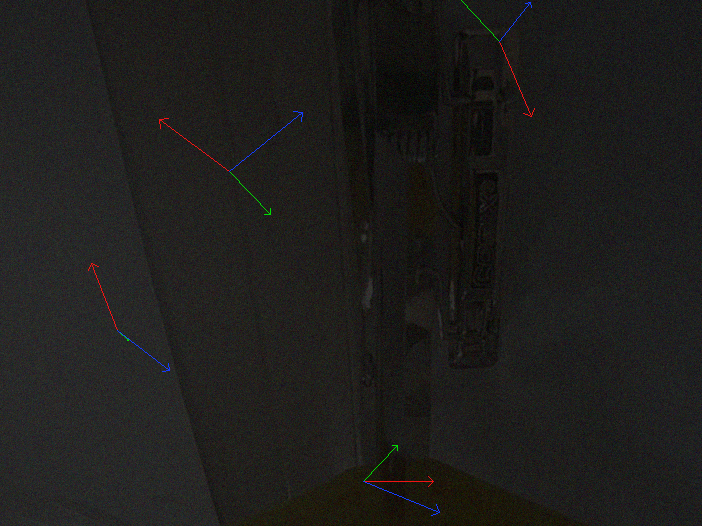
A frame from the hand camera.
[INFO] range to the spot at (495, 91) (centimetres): 9
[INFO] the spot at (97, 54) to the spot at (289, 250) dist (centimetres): 5
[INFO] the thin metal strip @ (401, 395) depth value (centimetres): 9
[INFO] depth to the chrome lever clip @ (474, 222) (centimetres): 10
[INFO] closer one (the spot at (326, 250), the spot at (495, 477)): spot at (326, 250)
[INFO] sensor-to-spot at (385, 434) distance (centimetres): 9
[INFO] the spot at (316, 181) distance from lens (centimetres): 11
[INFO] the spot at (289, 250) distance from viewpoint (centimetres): 11
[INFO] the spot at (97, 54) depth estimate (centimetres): 10
